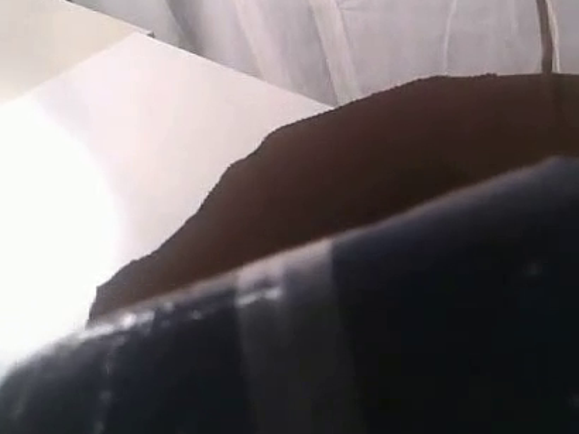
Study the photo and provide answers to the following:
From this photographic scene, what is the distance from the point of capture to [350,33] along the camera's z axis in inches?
32.14

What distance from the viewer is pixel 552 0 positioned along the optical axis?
60.3cm

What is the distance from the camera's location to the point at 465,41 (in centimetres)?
70.1

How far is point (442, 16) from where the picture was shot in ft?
2.30

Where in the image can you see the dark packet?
[380,403]
